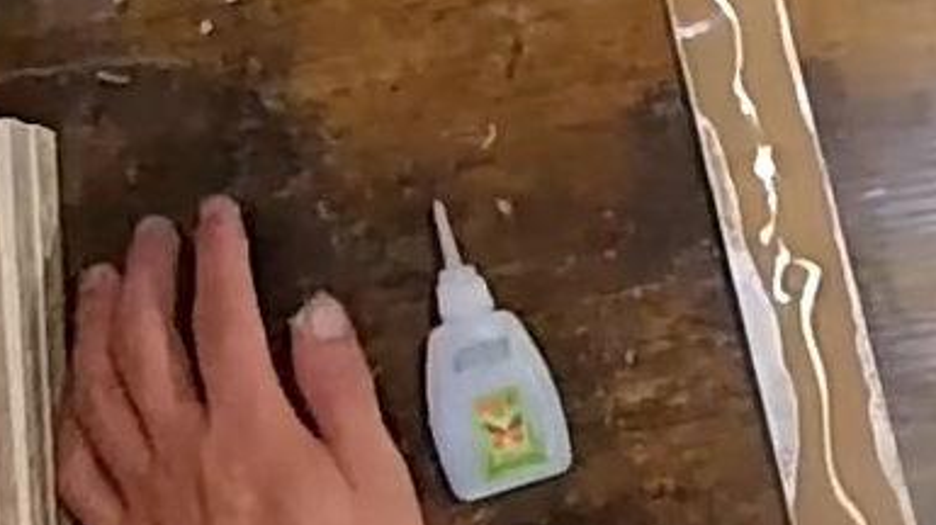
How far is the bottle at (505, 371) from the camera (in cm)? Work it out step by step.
Opposite edges: (433, 203), (527, 488)
Physical size ≈ 9.9 cm
Apparent size = √((527 - 433)² + (488 - 203)²) = 300 px
Focal length ≈ 1430 px
Distance = focal length × physical size / apparent size = 1430 × 9.9 / 300 = 47.2 cm
